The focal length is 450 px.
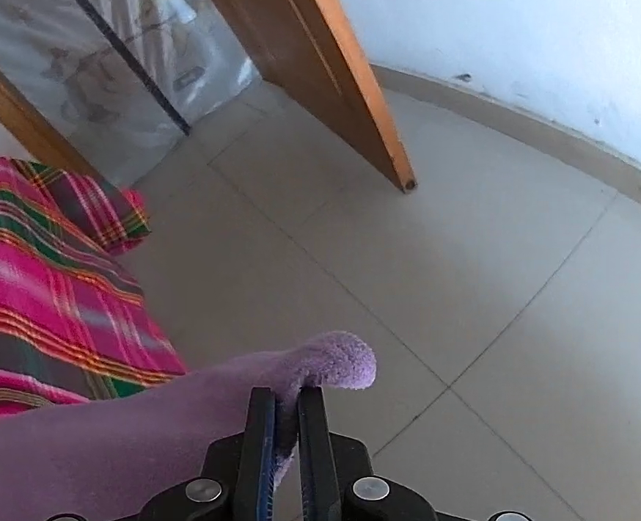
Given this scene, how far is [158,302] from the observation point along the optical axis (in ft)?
4.10

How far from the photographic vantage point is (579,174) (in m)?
0.91

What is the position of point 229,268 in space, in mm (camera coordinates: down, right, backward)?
(20, -244, -1207)

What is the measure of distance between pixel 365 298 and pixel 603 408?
54.4 centimetres

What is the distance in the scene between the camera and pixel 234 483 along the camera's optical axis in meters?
0.08

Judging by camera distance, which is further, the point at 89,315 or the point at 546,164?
the point at 546,164

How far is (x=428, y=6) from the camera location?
3.164 ft

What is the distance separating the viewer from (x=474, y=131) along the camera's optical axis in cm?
111.5

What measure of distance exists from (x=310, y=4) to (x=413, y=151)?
52.5 centimetres

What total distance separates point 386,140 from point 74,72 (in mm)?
1210

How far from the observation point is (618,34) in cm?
58.8

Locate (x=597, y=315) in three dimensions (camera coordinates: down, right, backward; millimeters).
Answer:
(94, 516, -724)

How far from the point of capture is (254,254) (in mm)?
1197

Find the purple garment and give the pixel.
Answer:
(335, 362)

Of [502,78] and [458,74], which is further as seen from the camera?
[458,74]

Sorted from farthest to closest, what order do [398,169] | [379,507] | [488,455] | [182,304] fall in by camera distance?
1. [182,304]
2. [398,169]
3. [488,455]
4. [379,507]

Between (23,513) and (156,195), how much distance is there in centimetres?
159.7

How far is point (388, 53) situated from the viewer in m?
1.31

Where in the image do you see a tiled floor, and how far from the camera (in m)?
(511,293), 0.830 m
